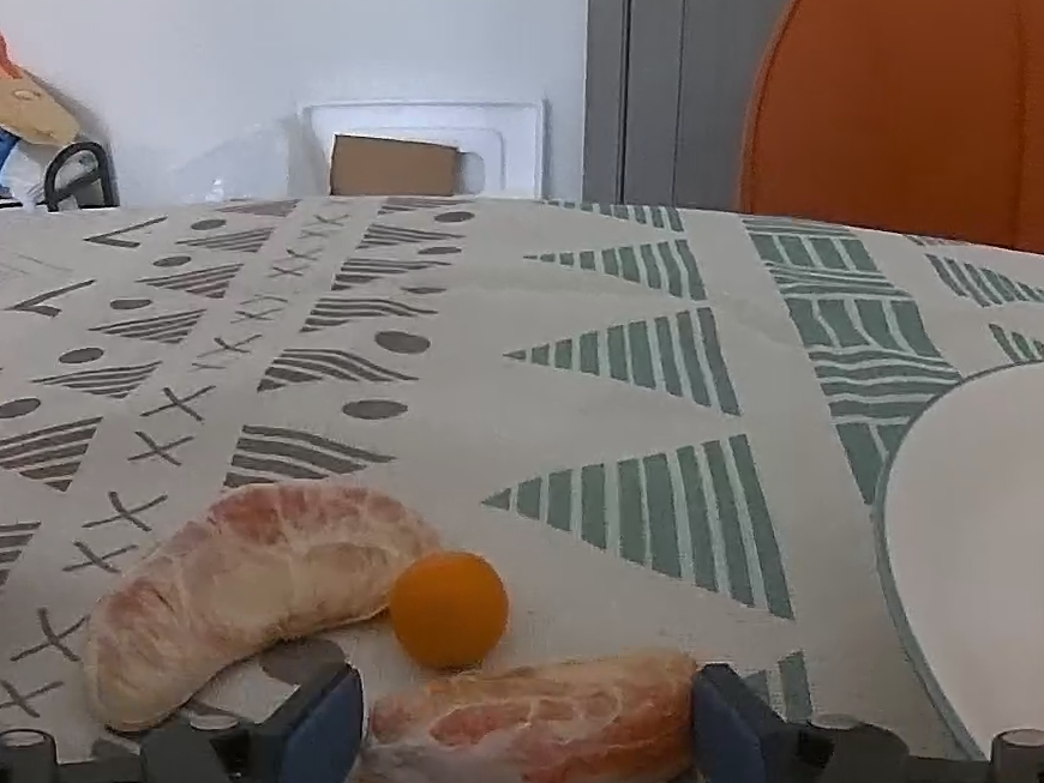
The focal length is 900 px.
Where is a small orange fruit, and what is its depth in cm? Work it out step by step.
Position in the image: (447, 604)
Endpoints: (389, 611), (508, 611)
Size in the image = 508 - 389 = 119 px
Real size ≈ 2.5 cm
Distance from the camera = focal length * real size / size in the image = 900 * 2.5 / 119 = 18.9 cm
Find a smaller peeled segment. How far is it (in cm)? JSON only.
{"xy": [280, 561], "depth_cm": 19.3}
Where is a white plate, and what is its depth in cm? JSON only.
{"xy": [1020, 463], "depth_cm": 20.6}
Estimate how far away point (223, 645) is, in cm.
17.9
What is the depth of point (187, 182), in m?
1.568
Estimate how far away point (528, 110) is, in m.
1.532
